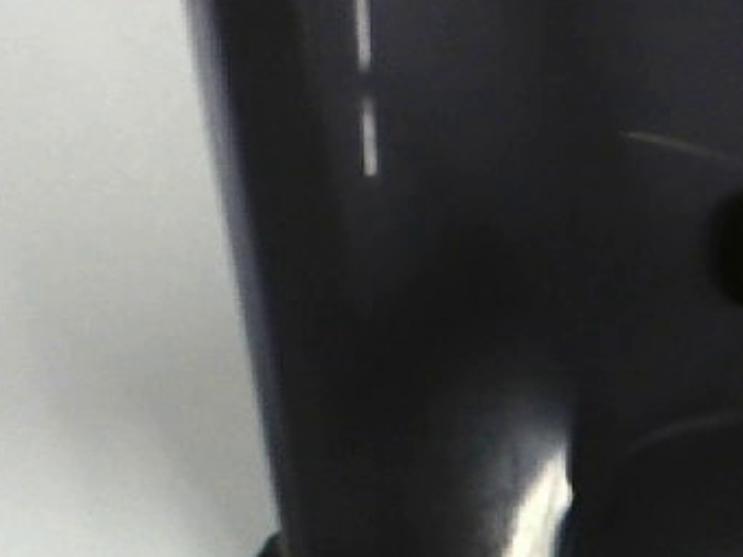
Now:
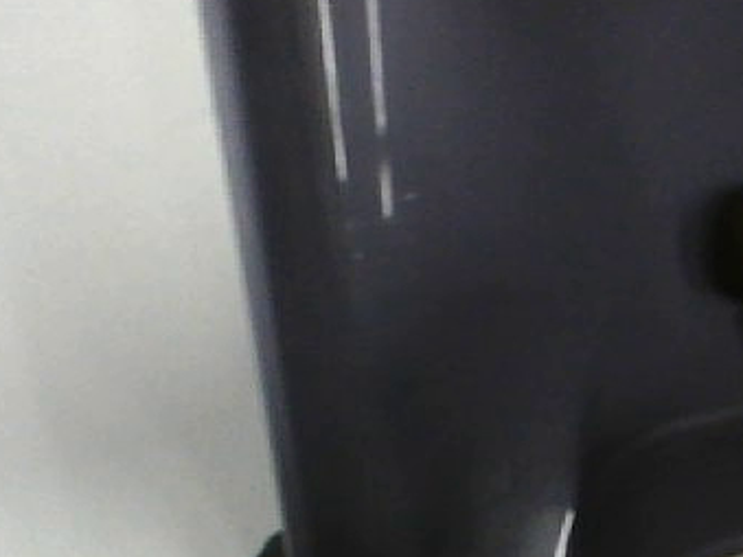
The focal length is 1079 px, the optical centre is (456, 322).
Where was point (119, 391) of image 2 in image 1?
[112, 336]
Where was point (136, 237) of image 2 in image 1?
[101, 177]
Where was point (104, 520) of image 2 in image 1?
[121, 469]
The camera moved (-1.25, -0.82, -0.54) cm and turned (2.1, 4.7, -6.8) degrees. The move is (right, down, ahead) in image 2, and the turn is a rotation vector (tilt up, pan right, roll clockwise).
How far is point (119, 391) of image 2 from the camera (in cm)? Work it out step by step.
Match in image 1: (112, 336)
Lens distortion: small
Corrected for the turn = (112, 336) rotated by (-2.1, -4.7, 6.8) degrees = (10, 329)
Parallax in x = 10 - 119 = -109 px
Pixels from centre = 10 - 456 = -446 px
Depth = (focal length * move right - pixels from centre * move ahead) / parallax = (1079 * (-1.25) - (-446) * (-0.54)) / (-109) = (-1348.75 - 240.84) / (-109) = -1589.59 / (-109) = 14.6 cm
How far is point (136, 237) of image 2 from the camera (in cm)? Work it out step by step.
Match in image 1: (101, 177)
Lens distortion: small
Corrected for the turn = (101, 177) rotated by (-2.1, -4.7, 6.8) degrees = (20, 166)
Parallax in x = 20 - 136 = -116 px
Pixels from centre = 20 - 456 = -436 px
Depth = (focal length * move right - pixels from centre * move ahead) / parallax = (1079 * (-1.25) - (-436) * (-0.54)) / (-116) = (-1348.75 - 235.44) / (-116) = -1584.19 / (-116) = 13.7 cm
